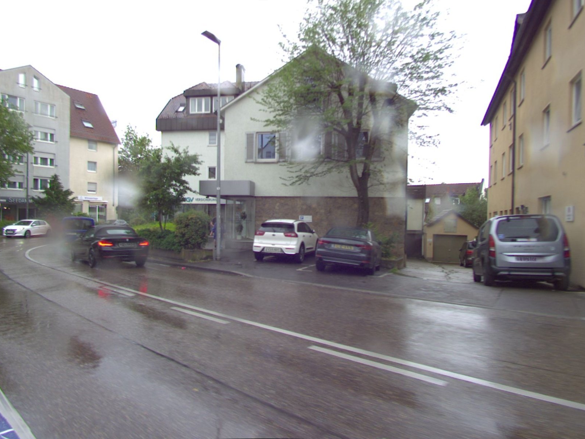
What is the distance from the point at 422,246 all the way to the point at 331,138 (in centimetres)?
1833

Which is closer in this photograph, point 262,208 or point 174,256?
point 174,256

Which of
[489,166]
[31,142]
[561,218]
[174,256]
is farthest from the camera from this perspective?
[31,142]

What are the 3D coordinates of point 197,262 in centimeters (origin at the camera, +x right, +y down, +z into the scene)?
(-331, 145, 1250)

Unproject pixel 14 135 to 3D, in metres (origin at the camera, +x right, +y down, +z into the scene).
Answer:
(-23.46, -6.90, 29.09)

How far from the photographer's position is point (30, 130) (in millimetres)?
37286

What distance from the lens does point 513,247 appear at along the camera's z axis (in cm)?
940

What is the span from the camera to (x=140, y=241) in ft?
37.0

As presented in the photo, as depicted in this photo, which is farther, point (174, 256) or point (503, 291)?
point (174, 256)

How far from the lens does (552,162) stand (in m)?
12.3

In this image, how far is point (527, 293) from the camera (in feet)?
30.3

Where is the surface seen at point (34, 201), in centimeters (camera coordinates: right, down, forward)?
(-2648, -184, 3563)

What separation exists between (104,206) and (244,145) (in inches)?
1454

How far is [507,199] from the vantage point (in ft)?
66.7

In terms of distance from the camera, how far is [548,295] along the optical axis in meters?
8.98

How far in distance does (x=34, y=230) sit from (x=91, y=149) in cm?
1940

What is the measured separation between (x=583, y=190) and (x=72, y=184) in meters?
48.1

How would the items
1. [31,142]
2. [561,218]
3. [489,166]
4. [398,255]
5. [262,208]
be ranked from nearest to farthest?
[561,218], [398,255], [262,208], [489,166], [31,142]

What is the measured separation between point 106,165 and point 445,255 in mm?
41455

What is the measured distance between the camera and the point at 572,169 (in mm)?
10468

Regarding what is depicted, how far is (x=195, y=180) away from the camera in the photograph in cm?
2954

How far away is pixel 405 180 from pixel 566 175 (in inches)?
184

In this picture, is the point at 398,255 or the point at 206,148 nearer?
the point at 398,255
